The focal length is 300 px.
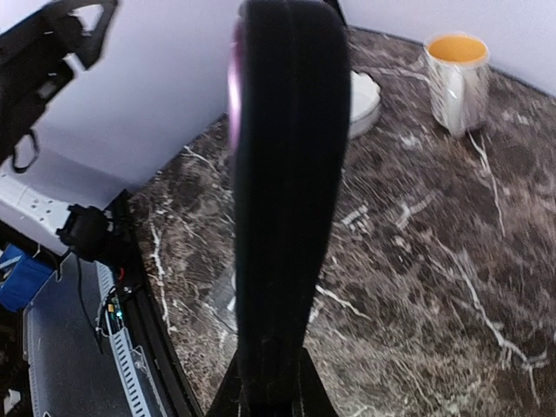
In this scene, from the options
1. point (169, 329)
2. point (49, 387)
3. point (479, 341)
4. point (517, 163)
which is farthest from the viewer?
point (49, 387)

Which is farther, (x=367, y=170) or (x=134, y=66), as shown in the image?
(x=134, y=66)

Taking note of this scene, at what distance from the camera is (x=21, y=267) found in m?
0.589

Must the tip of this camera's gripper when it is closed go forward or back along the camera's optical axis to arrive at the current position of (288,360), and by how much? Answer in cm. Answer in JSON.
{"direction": "back", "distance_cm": 3.8}

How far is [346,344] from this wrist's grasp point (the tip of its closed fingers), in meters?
0.240

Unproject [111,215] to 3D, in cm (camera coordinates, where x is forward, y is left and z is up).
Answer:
(65.6, 38.5, -1.4)

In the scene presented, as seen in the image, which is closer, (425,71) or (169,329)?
(169,329)

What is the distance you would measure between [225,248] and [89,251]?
23.8 centimetres

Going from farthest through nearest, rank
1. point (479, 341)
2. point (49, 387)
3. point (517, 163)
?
point (49, 387)
point (517, 163)
point (479, 341)

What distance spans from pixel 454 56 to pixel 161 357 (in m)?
0.610

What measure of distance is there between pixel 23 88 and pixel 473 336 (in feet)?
1.469

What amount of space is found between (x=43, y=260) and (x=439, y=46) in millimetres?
955

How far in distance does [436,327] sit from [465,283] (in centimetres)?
5.7

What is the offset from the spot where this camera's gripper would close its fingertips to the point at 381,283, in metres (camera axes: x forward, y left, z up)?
(0.223, -0.127, -0.033)

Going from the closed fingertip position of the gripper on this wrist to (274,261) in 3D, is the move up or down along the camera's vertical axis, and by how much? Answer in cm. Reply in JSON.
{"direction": "up", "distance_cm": 4.5}

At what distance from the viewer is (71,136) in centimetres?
55.0

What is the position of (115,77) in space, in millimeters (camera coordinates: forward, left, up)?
(534, 330, 280)

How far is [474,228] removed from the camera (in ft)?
0.964

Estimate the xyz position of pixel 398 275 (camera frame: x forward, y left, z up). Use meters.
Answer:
(0.313, -0.146, -0.076)

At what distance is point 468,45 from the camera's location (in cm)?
30.1

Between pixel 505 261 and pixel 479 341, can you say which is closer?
pixel 479 341

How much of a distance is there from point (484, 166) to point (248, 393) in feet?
1.323

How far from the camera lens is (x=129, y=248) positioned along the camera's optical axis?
531 millimetres

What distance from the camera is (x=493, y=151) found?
325mm

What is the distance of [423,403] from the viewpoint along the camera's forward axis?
226 millimetres

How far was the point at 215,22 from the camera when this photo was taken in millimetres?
574

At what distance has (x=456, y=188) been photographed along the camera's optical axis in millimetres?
328
